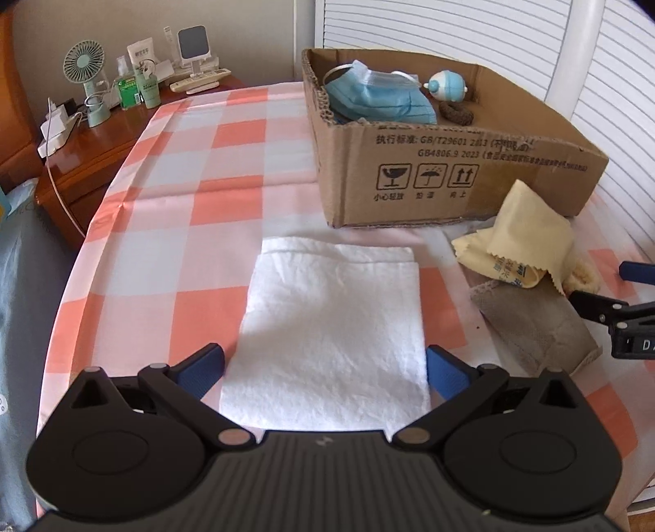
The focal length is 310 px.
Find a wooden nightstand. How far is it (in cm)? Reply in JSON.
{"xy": [82, 163], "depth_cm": 38.4}
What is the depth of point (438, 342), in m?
0.157
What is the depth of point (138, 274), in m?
0.180
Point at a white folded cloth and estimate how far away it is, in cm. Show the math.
Pixel: (332, 327)
Edges: (240, 330), (423, 341)
Span in pixels = √((423 - 240)² + (341 - 330)²) = 183 px
Physical span ≈ 9.2 cm
Depth = focal length · physical span / span in pixels = 310 · 9.2 / 183 = 15.6 cm
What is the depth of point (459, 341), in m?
0.157
